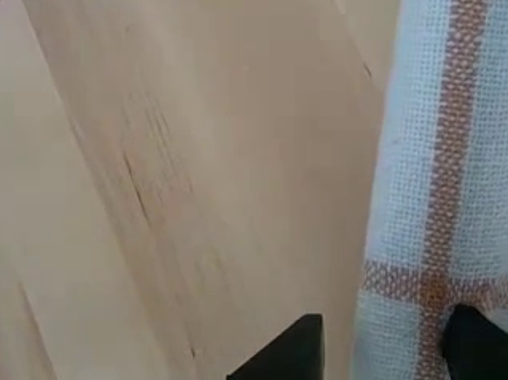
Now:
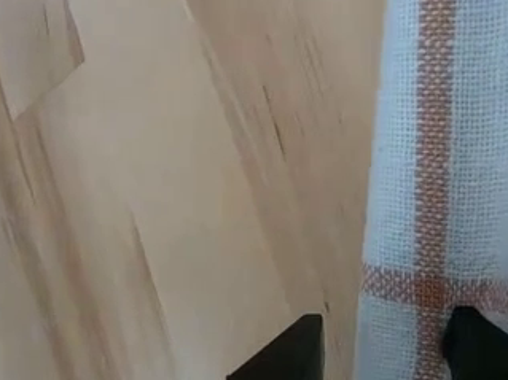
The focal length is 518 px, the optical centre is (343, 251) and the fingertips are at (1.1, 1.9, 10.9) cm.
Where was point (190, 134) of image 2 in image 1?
[66, 205]
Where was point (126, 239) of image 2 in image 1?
[20, 315]
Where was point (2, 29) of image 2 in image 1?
out of view
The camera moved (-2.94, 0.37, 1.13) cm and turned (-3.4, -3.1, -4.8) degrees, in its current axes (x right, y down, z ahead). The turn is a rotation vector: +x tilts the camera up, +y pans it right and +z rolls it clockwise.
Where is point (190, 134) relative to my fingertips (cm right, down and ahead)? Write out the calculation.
Match in image 1: (66, 205)
Lens distortion: small
Corrected for the turn = (66, 205) rotated by (3.4, 3.1, 4.8) degrees = (105, 154)
Disparity in x = 105 - 190 = -85 px
Pixels from centre = 105 - 343 = -238 px
Depth = (focal length · move right - pixels from centre · move ahead) / disparity = (518 · (-2.94) - (-238) · 1.13) / (-85) = (-1522.92 - (-268.94)) / (-85) = -1253.98 / (-85) = 14.8 cm
Right of the camera = (x - centre x) · depth / focal length = (190 - 343) · 14.8 / 518 = -4.4 cm
Down from the camera = (y - centre y) · depth / focal length = (134 - 251) · 14.8 / 518 = -3.3 cm
Offset = (right, down, depth) - fingertips = (-4.4, -3.3, 14.8) - (1.1, 1.9, 10.9) = (-5.5, -5.2, 3.9) cm
Between the fingers? no
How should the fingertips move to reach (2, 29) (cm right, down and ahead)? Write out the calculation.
Match in image 1: out of view, so can't triangulate
Estimated depth ≈ 18.1 cm
Right of the camera ≈ -12.1 cm
Down from the camera ≈ -7.9 cm
Offset = (right, down, depth) - fingertips = (-12.1, -7.9, 18.1) - (1.1, 1.9, 10.9) = (-13.2, -9.8, 7.2) cm
Between the fingers? no
